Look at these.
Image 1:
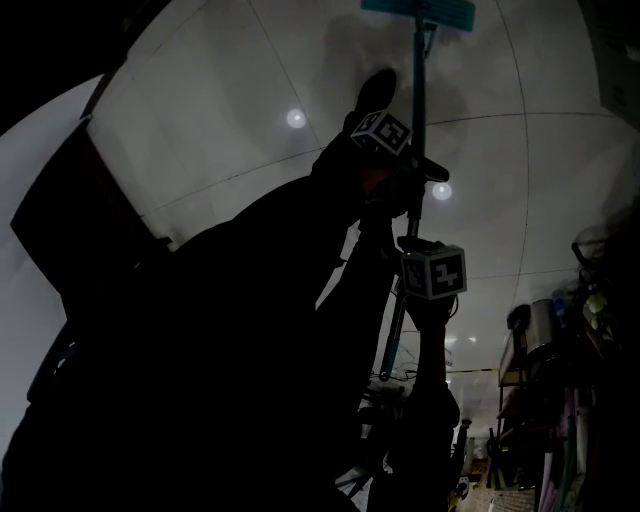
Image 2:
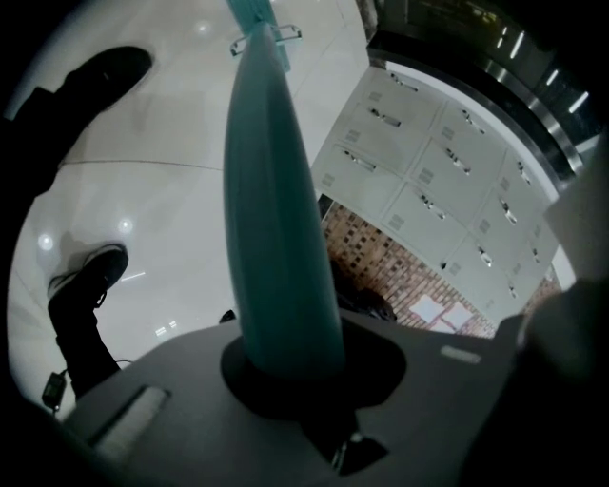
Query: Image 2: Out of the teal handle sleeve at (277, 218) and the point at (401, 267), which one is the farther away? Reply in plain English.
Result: The point at (401, 267) is more distant.
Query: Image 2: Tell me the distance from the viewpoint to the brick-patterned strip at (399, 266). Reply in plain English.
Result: Roughly 101.7 cm.
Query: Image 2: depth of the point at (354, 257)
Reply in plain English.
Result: Close to 116.7 cm.
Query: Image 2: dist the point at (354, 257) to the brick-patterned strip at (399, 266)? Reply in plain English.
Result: It comes to 37.3 cm.
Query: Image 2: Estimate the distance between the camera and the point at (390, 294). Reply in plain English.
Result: Around 108.9 cm.
